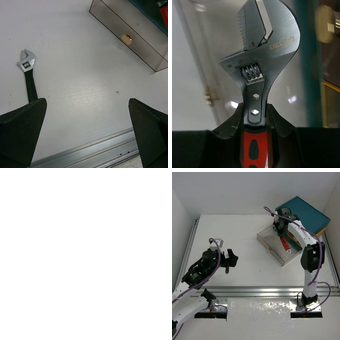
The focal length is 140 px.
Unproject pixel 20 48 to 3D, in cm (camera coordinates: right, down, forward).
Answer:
(-17.1, -9.7, 38.4)

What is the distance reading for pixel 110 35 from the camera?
0.469m

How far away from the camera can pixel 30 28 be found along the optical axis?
0.405 meters

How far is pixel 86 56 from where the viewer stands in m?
0.428

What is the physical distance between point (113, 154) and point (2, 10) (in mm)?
507

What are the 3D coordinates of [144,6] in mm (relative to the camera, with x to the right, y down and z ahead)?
(245, -310, 539)

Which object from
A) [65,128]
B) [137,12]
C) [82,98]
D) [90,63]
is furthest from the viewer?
[137,12]

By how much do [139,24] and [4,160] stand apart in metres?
0.574

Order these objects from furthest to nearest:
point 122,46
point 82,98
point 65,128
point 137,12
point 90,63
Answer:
point 137,12, point 122,46, point 90,63, point 82,98, point 65,128

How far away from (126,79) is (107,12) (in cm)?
25.2

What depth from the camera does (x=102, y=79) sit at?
16.61 inches

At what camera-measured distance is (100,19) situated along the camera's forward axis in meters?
0.475

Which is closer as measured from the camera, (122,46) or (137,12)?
(122,46)

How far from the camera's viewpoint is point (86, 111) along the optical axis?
38.6 centimetres

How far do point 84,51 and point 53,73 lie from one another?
0.121 m

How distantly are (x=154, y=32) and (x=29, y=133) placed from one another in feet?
1.888

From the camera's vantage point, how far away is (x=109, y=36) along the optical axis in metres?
0.467

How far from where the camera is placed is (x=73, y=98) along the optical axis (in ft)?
1.268

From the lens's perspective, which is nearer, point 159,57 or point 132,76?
point 132,76

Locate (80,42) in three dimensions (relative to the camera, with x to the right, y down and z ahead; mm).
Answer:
(-10, -128, 433)

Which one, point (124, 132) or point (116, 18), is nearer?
point (124, 132)

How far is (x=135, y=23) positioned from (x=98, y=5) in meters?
0.153

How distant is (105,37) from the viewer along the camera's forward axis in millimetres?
462
